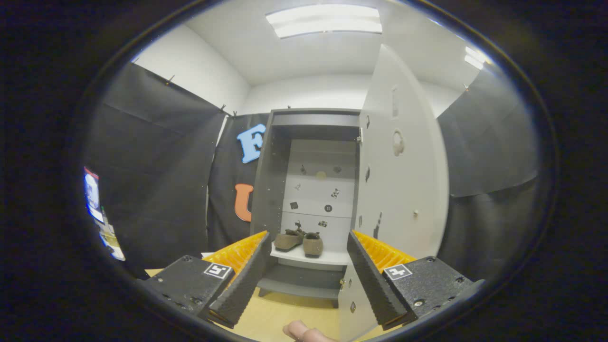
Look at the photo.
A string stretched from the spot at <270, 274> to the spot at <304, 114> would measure 84.9 cm.
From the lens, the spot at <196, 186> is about 95.6 cm away.
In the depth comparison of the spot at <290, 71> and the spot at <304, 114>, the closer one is the spot at <304, 114>.
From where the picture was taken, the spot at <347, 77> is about 196.1 cm away.
